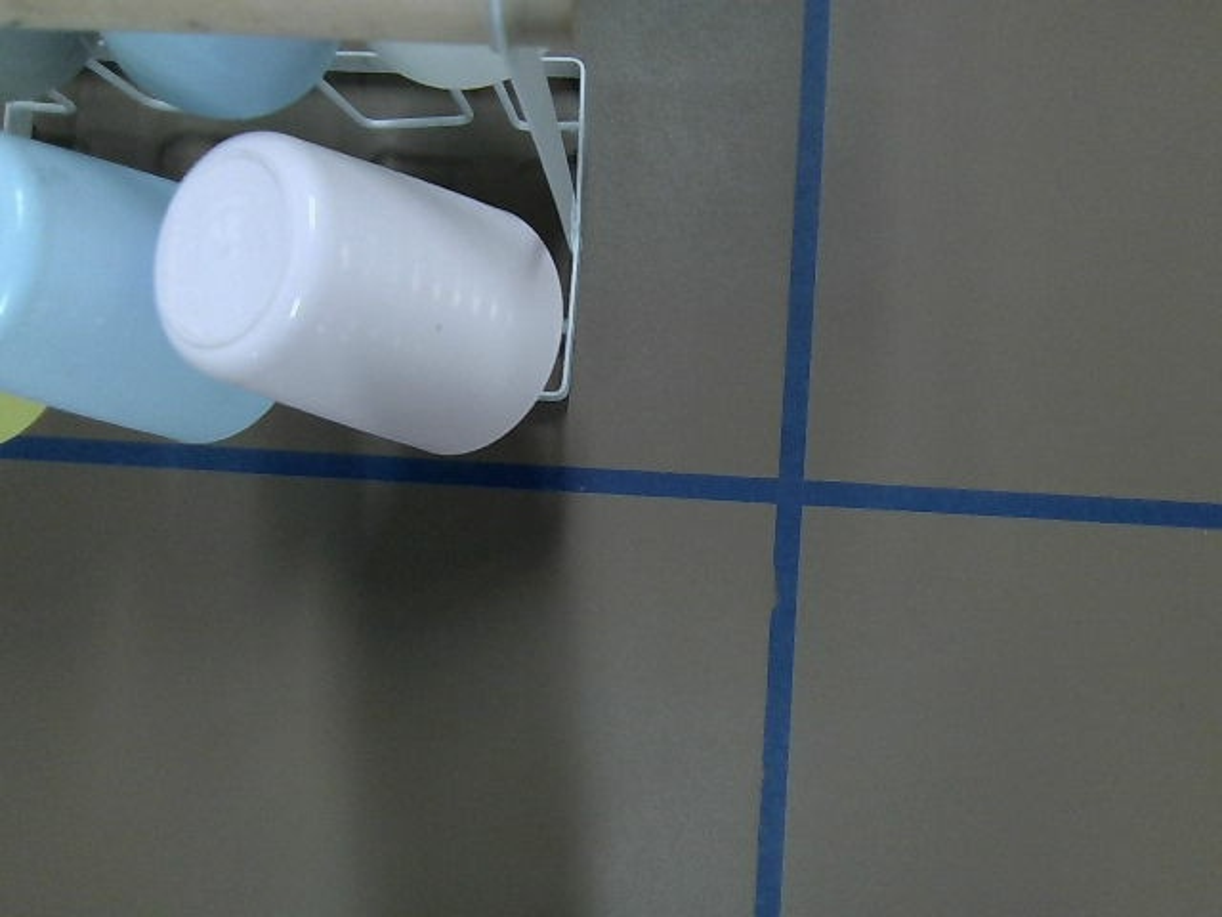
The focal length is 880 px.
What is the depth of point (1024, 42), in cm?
34.9
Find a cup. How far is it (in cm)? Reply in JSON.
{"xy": [333, 285], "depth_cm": 19.2}
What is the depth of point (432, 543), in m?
0.347
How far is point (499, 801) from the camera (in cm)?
34.2
